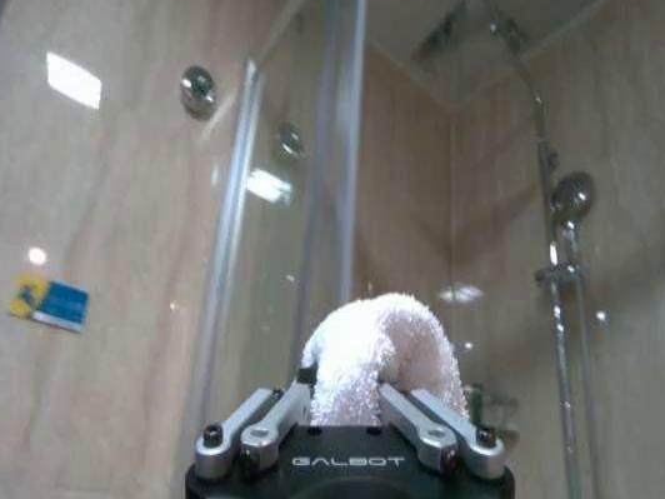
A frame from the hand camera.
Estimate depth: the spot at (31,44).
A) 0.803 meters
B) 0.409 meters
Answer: A
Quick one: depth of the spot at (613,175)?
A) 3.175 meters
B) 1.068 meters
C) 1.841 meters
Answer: B
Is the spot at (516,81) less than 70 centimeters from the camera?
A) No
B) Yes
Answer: A
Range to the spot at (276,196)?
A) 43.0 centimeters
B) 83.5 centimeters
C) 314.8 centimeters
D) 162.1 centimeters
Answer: B
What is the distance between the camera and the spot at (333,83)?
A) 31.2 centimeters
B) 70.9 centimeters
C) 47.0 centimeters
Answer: B
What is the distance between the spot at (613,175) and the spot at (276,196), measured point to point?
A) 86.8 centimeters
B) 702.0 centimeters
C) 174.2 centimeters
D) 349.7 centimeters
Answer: A
